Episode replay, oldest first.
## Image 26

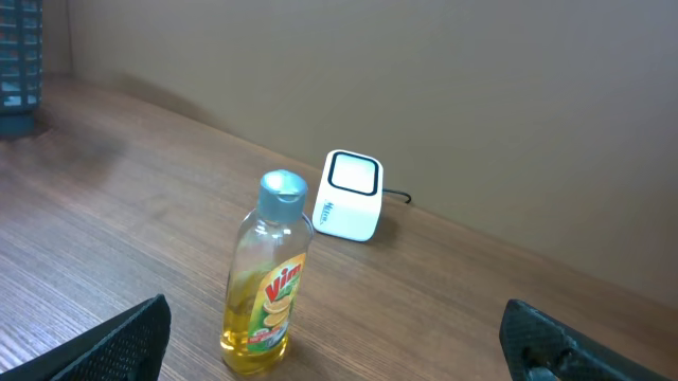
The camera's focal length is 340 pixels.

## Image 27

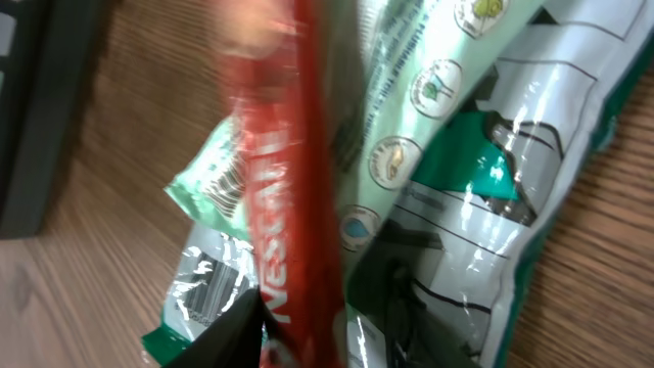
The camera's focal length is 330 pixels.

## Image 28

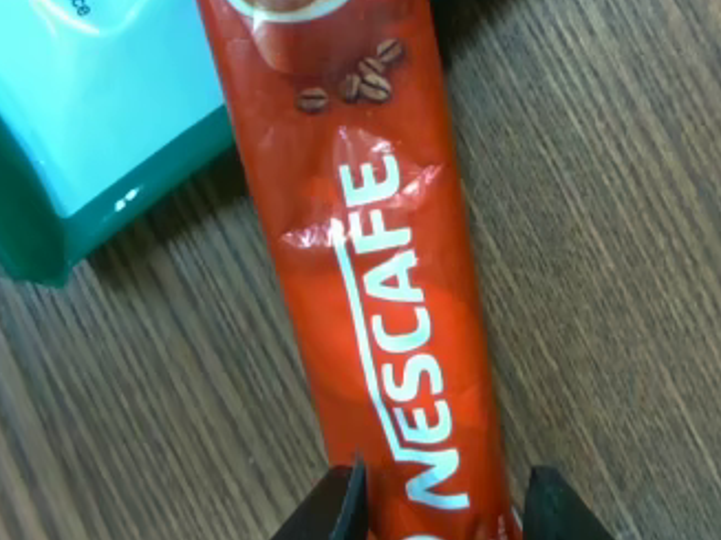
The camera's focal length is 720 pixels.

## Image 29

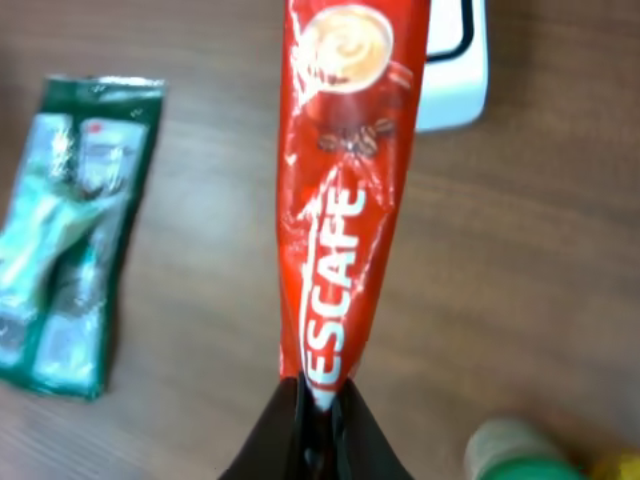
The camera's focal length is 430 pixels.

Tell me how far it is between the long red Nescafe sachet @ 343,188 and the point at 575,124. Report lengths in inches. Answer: 11.8 in
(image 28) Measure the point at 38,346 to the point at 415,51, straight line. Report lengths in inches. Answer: 3.0 in
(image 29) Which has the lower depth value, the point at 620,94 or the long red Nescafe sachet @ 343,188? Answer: the long red Nescafe sachet @ 343,188
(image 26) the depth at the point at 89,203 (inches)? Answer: 16.4 in
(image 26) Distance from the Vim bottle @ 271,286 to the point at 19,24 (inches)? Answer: 22.6 in
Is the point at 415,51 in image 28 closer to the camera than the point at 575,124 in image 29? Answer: yes
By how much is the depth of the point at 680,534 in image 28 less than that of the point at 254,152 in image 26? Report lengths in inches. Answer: 22.9 in
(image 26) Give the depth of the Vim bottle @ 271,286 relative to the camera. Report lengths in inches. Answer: 9.3 in
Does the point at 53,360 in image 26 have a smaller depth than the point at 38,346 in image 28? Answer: yes
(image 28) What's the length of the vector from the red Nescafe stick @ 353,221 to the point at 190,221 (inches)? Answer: 1.4 in
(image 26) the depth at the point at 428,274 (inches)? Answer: 17.8 in
